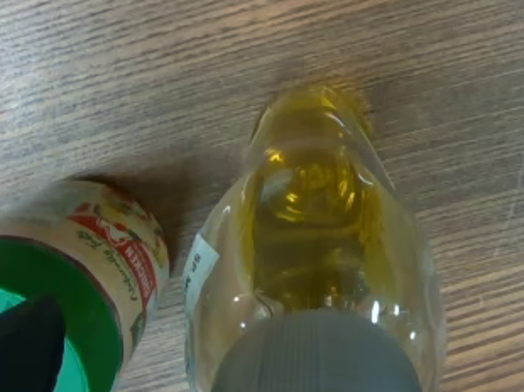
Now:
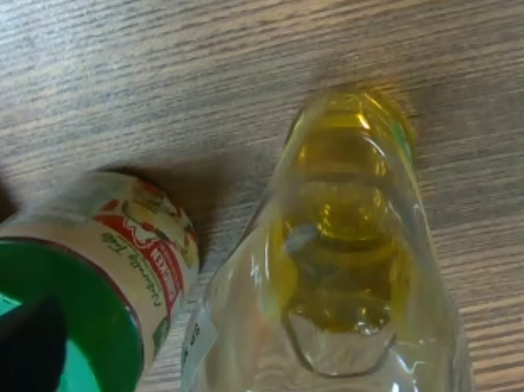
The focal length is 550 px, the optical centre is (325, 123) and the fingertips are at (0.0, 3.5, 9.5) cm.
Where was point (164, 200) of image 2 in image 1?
[134, 204]
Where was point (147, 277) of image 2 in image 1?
[123, 272]
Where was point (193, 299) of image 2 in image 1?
[163, 306]
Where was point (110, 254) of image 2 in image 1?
[87, 249]
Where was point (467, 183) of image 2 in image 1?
[421, 172]
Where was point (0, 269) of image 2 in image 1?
out of view
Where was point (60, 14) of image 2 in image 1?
[25, 28]
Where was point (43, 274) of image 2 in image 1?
[23, 265]
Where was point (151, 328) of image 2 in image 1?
[129, 322]
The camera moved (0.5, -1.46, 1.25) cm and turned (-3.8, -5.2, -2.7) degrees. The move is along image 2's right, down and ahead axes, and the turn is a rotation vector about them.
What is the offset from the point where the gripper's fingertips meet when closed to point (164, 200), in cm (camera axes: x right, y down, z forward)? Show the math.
In image 1: (134, 204)
Lens distortion: small
Without the rotation = (134, 204) rotated by (3.8, 5.2, 2.7) degrees = (187, 158)
Disparity in y = 158 - 200 = -42 px
Pixels from centre = 158 - 123 = 35 px
Depth = (focal length * move down - pixels from centre * move ahead) / disparity = (550 * (-1.46) - 35 * 1.25) / (-42) = (-803 - 43.75) / (-42) = -846.75 / (-42) = 20.2 cm
Right of the camera = (x - centre x) * depth / focal length = (164 - 325) * 20.2 / 550 = -5.9 cm
Down from the camera = (y - centre y) * depth / focal length = (200 - 123) * 20.2 / 550 = 2.8 cm
From the fingertips = (right, down, depth) - fingertips = (-5.9, 2.8, 20.2) - (0.0, 3.5, 9.5) = (-5.9, -0.7, 10.7) cm
Between the fingers? no
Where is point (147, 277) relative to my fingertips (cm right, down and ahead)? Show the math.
In image 1: (123, 272)
Lens distortion: small
Without the rotation = (123, 272) rotated by (3.8, 5.2, 2.7) degrees = (175, 222)
Disparity in y = 222 - 277 = -55 px
Pixels from centre = 222 - 123 = 99 px
Depth = (focal length * move down - pixels from centre * move ahead) / disparity = (550 * (-1.46) - 99 * 1.25) / (-55) = (-803 - 123.75) / (-55) = -926.75 / (-55) = 16.9 cm
Right of the camera = (x - centre x) * depth / focal length = (147 - 325) * 16.9 / 550 = -5.5 cm
Down from the camera = (y - centre y) * depth / focal length = (277 - 123) * 16.9 / 550 = 4.7 cm
From the fingertips = (right, down, depth) - fingertips = (-5.5, 4.7, 16.9) - (0.0, 3.5, 9.5) = (-5.5, 1.2, 7.4) cm
Between the fingers? no
